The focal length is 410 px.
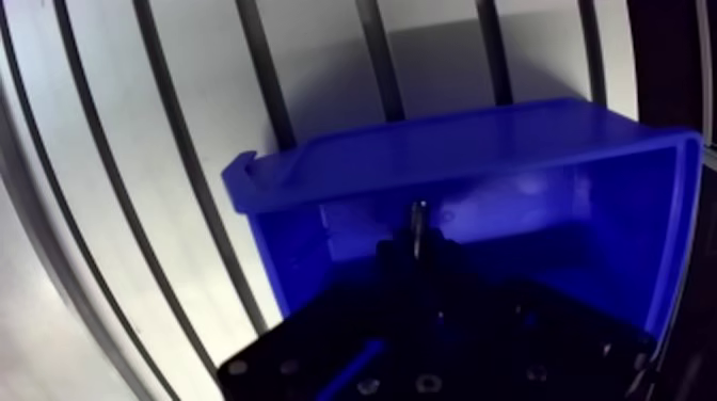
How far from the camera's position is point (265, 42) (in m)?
0.171

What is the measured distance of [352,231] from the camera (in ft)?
0.646

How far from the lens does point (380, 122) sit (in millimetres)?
177

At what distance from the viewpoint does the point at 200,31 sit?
0.541 feet

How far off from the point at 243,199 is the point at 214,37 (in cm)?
9.1

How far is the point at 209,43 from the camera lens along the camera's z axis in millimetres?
167

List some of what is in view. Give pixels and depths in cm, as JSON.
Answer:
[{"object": "blue bin", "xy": [426, 144], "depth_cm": 13.8}, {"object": "small steel bolt", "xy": [419, 213], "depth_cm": 17.6}]

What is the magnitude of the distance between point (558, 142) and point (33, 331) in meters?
0.361

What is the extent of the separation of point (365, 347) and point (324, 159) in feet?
0.221

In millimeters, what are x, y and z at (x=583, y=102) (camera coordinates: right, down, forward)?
(107, -45, 156)

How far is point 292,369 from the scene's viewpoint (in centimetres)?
9.6

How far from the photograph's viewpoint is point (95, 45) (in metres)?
0.168

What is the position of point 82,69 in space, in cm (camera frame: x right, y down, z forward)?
(-13.9, -7.2, 17.8)

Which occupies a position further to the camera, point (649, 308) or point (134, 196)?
point (134, 196)

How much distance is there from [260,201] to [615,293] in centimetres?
16.4

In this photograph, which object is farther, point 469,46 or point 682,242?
point 469,46

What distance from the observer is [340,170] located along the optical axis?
0.129m

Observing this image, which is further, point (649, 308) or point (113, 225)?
point (113, 225)
